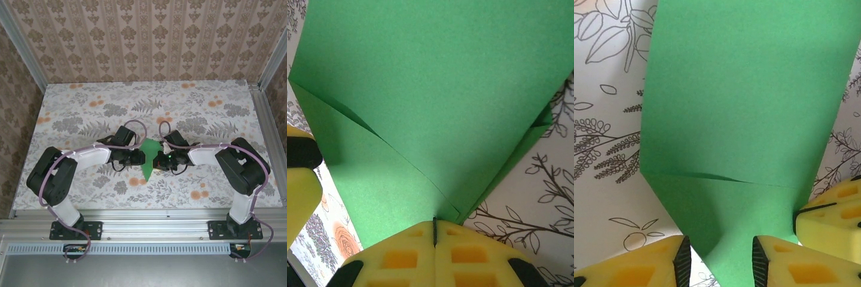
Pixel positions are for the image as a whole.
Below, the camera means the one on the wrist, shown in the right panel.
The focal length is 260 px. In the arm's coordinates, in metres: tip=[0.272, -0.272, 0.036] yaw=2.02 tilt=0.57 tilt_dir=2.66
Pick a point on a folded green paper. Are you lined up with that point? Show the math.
Folded green paper: at (754, 92)
Spot straight below the gripper: (703, 230)
Gap right in the image ≈ 0.024 m
Gap up in the image ≈ 0.057 m
Image right, in the arm's axes = (cos(yaw), sin(yaw)) = (cos(2.02), sin(2.02)) = (-0.434, 0.901)
Image up, in the arm's axes = (-sin(yaw), cos(yaw)) = (-0.901, -0.434)
Move = gap right × image right + gap up × image up = 0.024 × (-0.434, 0.901) + 0.057 × (-0.901, -0.434) = (-0.062, -0.003) m
Target = tip + move = (0.272, -0.272) + (-0.062, -0.003) = (0.210, -0.275) m
Length of the move = √((-0.062)² + (-0.003)²) = 0.062 m
Lined up (within 0.02 m)? 0.062 ≥ 0.02, so no
